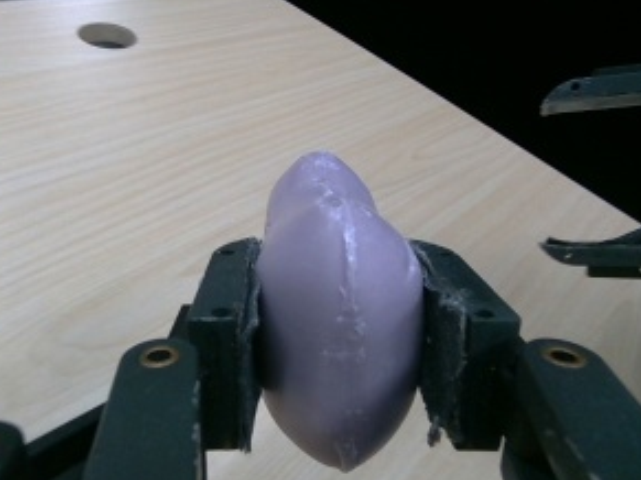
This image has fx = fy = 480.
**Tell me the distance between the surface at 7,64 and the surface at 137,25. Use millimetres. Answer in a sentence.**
In the real scene, the surface at 7,64 and the surface at 137,25 are separated by 143 mm, point to point.

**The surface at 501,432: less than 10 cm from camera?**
yes

